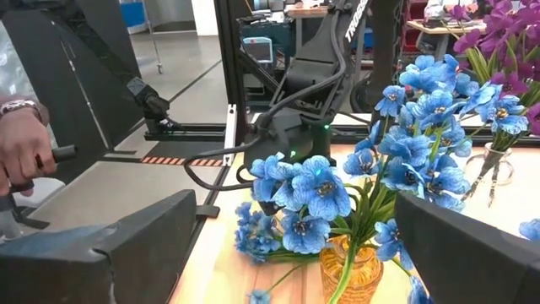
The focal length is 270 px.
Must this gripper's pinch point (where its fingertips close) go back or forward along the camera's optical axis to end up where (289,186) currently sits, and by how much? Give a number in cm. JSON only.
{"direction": "forward", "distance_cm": 5.5}

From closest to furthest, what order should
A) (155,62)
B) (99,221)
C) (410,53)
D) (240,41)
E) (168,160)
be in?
(240,41), (99,221), (168,160), (410,53), (155,62)

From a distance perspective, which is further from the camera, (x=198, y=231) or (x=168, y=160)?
(x=168, y=160)

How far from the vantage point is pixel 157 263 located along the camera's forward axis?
3.05 inches

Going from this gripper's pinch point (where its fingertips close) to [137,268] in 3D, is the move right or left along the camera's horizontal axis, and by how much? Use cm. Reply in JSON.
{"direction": "left", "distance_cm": 4.4}

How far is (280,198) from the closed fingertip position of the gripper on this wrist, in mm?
55

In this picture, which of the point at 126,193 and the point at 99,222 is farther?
the point at 126,193

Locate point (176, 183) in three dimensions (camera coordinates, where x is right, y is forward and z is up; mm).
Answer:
(-682, 1964, -220)

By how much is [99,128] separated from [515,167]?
8.711 ft

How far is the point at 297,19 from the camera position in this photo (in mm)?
2437

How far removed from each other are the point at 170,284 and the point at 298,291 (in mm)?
325

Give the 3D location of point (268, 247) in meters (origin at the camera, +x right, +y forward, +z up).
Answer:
(-0.004, 0.389, -0.134)

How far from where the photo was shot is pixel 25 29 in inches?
67.58

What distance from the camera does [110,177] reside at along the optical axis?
81.84 inches

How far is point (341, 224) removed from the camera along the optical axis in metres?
0.25

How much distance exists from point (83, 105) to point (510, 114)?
102.58 inches

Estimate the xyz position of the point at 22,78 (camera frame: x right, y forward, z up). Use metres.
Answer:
(-1.567, 1.700, 0.472)

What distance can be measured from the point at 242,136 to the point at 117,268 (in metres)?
0.65

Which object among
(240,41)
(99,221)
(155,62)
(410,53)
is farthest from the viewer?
(155,62)

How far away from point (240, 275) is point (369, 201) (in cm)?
25.4

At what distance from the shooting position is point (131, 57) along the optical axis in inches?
106.75

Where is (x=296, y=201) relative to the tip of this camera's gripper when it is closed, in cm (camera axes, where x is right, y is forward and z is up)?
(0.4, 4.8, -0.9)

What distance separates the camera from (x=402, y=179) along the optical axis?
182mm

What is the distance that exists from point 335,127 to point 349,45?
0.40 meters

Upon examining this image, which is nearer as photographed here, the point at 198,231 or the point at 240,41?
the point at 198,231

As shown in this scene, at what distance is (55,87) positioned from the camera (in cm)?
191.0

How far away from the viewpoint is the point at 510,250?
6.2cm
